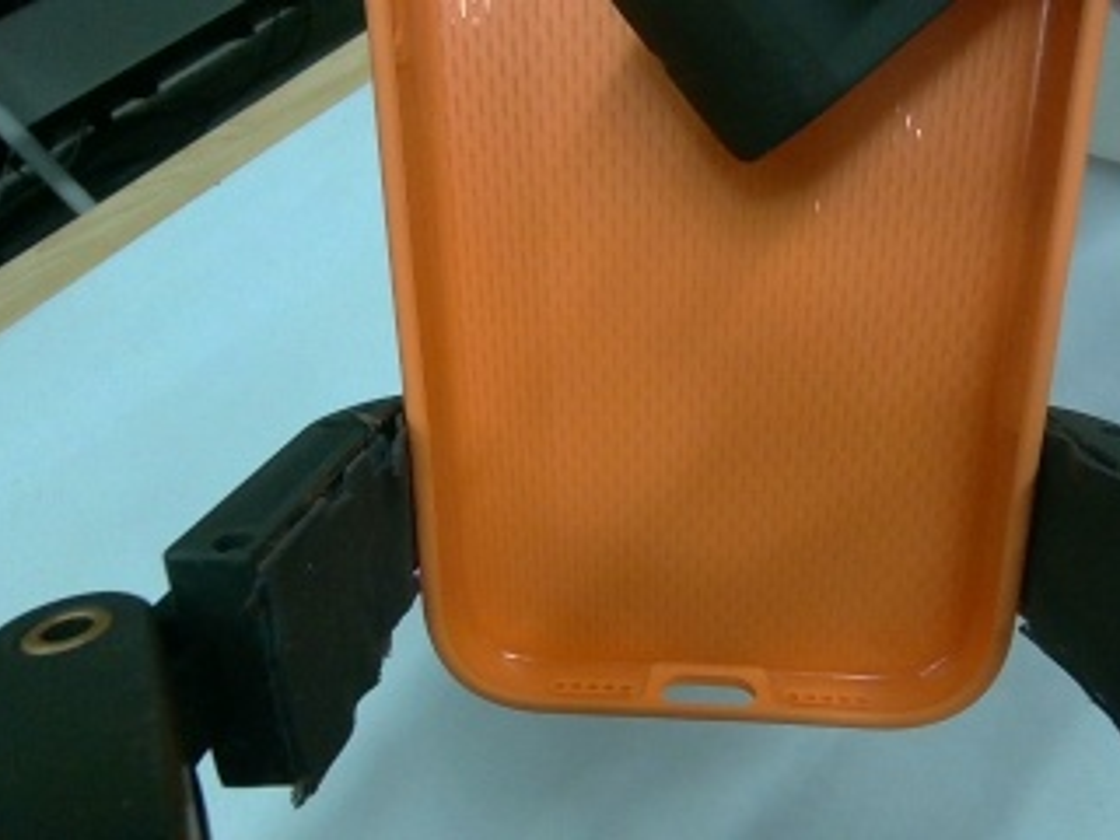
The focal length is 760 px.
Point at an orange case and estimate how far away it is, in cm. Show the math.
Pixel: (726, 344)
Opposite edges: (404, 362), (1048, 362)
Apparent size = 1048 - 404 = 644 px
Actual size ~ 7.1 cm
Depth = focal length * actual size / apparent size = 760 * 7.1 / 644 = 8.4 cm
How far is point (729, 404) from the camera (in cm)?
9.1
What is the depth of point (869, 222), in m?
0.086
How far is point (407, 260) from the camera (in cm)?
8.6
